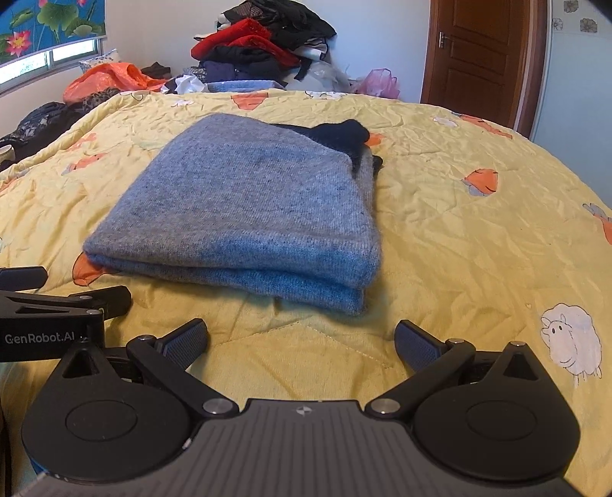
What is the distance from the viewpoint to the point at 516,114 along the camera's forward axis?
171.2 cm

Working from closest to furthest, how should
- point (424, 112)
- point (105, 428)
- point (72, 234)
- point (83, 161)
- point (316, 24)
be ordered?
point (105, 428) < point (72, 234) < point (83, 161) < point (424, 112) < point (316, 24)

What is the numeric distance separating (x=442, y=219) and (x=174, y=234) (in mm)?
212

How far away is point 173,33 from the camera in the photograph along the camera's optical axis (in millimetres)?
1860

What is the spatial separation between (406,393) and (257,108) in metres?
0.592

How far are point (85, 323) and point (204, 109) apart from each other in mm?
570

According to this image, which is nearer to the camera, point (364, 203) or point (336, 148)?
point (364, 203)

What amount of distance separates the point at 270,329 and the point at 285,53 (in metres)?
1.902

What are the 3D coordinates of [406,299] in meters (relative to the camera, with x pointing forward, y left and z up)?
(0.161, -0.061, -0.026)

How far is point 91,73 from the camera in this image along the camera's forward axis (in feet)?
2.341

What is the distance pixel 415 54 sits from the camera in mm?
1715

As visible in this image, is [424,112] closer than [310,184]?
No

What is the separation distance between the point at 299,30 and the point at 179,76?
4.236ft

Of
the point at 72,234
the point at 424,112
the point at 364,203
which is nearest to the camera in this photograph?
the point at 364,203

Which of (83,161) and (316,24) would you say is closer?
(83,161)

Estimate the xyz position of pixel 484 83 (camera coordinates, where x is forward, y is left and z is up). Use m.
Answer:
(1.654, -1.480, 1.407)

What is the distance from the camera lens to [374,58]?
1.826m

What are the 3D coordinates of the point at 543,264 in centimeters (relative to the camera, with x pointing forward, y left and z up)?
(18.5, -21.1, -0.8)

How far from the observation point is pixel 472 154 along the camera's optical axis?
1.238 ft

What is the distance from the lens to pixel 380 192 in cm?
25.6

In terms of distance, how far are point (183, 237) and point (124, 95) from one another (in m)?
0.759

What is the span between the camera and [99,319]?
96mm

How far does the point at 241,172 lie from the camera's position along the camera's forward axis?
21.8 cm
